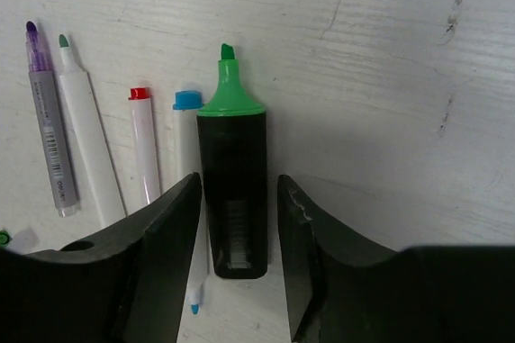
Prompt: What is the real-world size of the purple pen near (41, 77) at its longest? A rough figure will do.
Response: Around 108 mm.

Prompt: Checking: how far is the bright green cap near (230, 102) from my camera right now? A rough figure will do.
Response: Around 138 mm.

Prompt: Quick one: depth of the white pen near (74, 79)? A rough figure will do.
Response: Around 174 mm.

